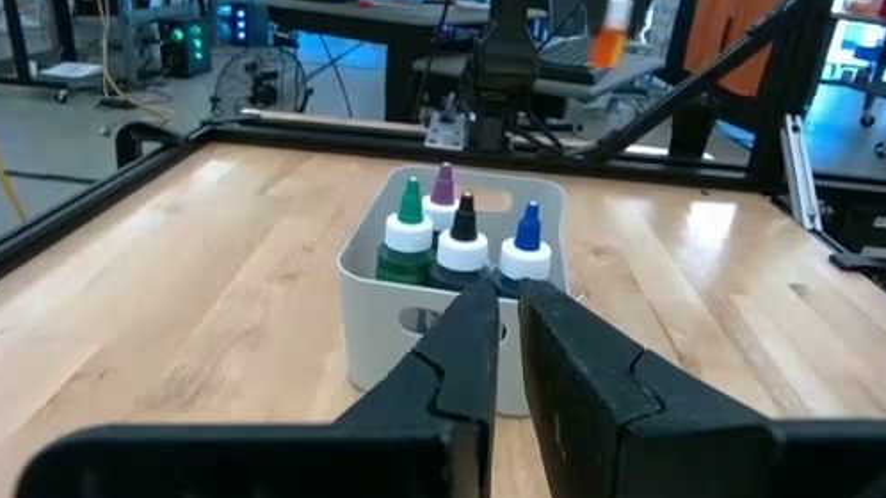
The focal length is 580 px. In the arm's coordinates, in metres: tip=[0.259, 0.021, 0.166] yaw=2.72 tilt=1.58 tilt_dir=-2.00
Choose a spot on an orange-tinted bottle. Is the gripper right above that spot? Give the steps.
Orange-tinted bottle: pixel (609, 32)
Where the gripper would land: below the picture
Offset right in the picture ~ 0.083 m
Offset up in the picture ~ 0.261 m
Picture right, in the arm's axes = (cos(yaw), sin(yaw)) = (cos(2.72), sin(2.72)) = (-0.912, 0.409)
Picture up, in the arm's axes = (-sin(yaw), cos(yaw)) = (-0.409, -0.912)
Move = offset right * picture right + offset up * picture up = 0.083 * (-0.912, 0.409) + 0.261 * (-0.409, -0.912) = (-0.182, -0.204) m
New position = tip + move = (0.259, 0.021) + (-0.182, -0.204) = (0.077, -0.183) m
Length of the move = sqrt((-0.182)**2 + (-0.204)**2) = 0.273 m
Lined up (within 0.02 m)? 0.273 >= 0.02, so no
